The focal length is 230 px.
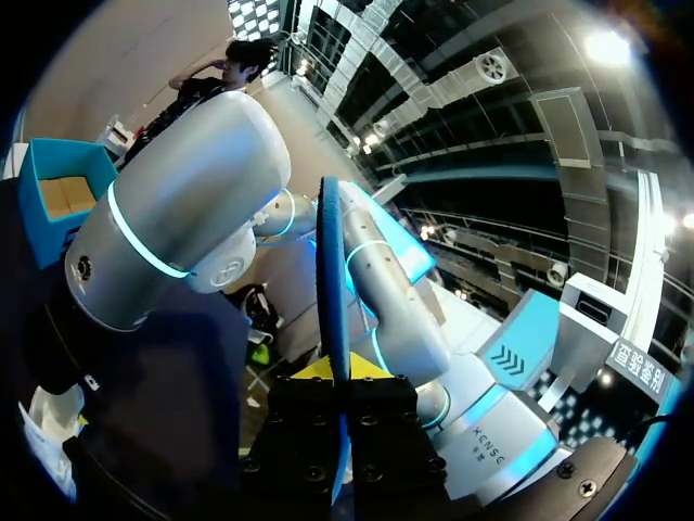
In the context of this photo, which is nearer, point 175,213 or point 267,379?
point 175,213

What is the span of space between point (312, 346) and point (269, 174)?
2.266 meters

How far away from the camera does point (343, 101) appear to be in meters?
5.204

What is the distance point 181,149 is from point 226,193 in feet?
0.140

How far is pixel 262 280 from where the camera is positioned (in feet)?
7.009

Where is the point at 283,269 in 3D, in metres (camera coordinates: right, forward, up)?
(-0.586, 2.140, -0.036)

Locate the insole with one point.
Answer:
[333,270]

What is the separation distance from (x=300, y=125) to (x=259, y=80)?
82.1cm

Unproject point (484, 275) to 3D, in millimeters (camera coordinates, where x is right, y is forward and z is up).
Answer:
(4080, 5846, -268)

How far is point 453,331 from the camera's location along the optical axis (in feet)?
9.097

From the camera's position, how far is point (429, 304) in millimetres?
2603

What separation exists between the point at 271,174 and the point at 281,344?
2.360 meters

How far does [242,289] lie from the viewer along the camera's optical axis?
1801 mm

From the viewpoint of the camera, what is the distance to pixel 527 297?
1.769m

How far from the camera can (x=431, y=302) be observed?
8.513 ft

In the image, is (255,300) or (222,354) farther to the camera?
(255,300)

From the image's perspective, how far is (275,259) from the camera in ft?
6.993

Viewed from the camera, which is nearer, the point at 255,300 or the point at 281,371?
the point at 255,300
